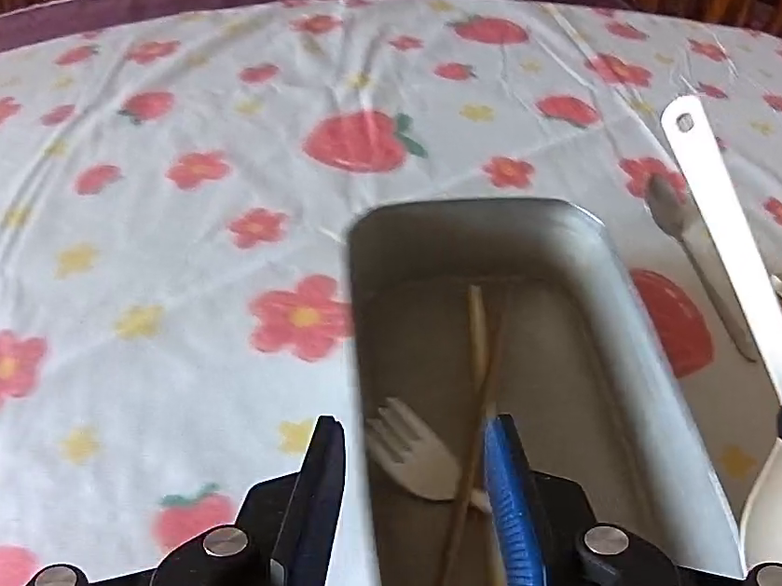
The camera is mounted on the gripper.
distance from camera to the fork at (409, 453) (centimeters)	21.9
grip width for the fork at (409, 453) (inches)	1.0
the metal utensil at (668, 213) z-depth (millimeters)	340
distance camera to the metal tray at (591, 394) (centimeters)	25.7
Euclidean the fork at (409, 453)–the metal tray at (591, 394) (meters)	0.094
